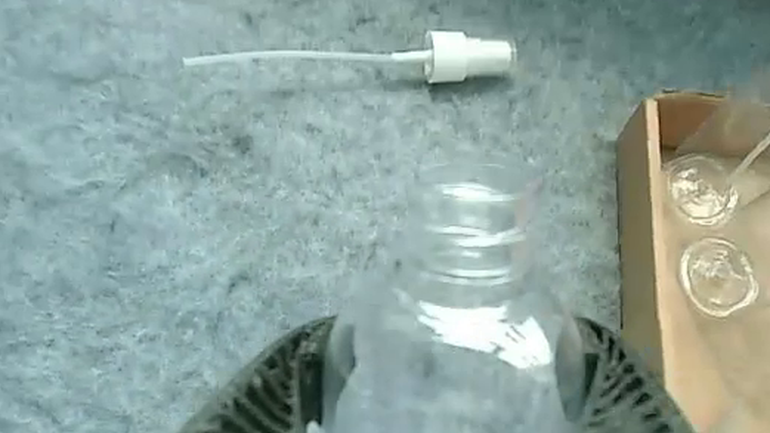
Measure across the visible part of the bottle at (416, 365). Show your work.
Actual size ≈ 4.3 cm
Edge pixels: (325, 365), (584, 365)
Apparent size = 584 − 325 = 259 px
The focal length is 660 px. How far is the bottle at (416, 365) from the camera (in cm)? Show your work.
Distance from the camera = focal length × actual size ÷ apparent size = 660 × 4.3 ÷ 259 = 11.0 cm
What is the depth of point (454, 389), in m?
0.108
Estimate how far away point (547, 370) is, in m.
0.108
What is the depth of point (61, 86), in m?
0.290
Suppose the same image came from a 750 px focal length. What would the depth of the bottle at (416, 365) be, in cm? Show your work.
Distance from the camera = focal length × actual size ÷ apparent size = 750 × 4.3 ÷ 259 = 12.5 cm
